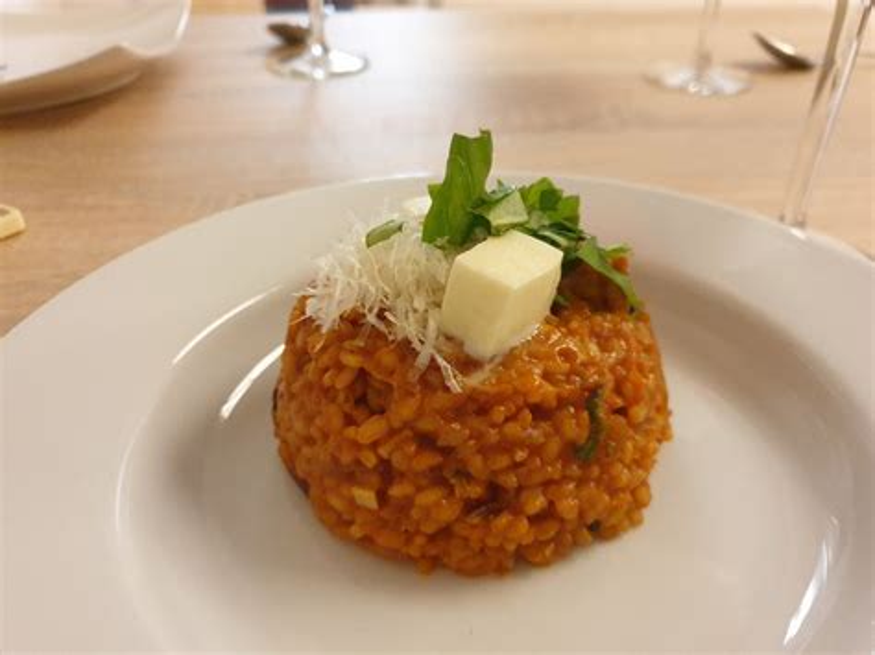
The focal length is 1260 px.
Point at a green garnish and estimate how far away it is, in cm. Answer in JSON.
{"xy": [512, 211], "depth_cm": 34.4}
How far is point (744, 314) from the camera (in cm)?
40.4
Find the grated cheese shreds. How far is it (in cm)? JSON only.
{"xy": [386, 290], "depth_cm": 34.2}
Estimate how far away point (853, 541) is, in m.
0.342
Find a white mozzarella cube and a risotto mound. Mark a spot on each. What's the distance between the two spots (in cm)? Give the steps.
White mozzarella cube: at (499, 292), depth ≈ 32.0 cm
Risotto mound: at (477, 438), depth ≈ 33.2 cm
Gap across the image ≈ 3.9 cm
Depth gap = 33.2 − 32.0 = 1.2 cm
Straight-line distance = √(gap across the image² + depth gap²) = √(3.9² + 1.2²) = 4.1 cm
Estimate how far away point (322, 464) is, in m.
0.350
